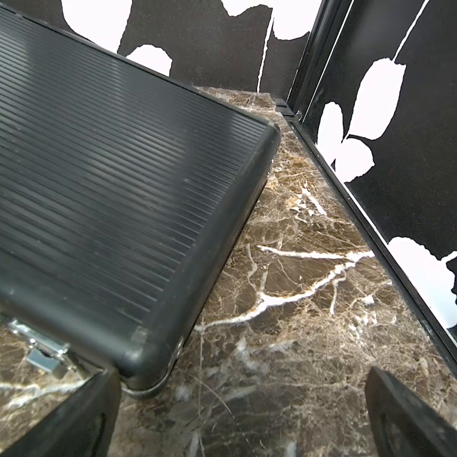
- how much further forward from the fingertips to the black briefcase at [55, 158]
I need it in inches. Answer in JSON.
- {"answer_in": 3.2}
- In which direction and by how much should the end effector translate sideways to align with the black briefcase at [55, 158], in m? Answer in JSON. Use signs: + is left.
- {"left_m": 0.103}
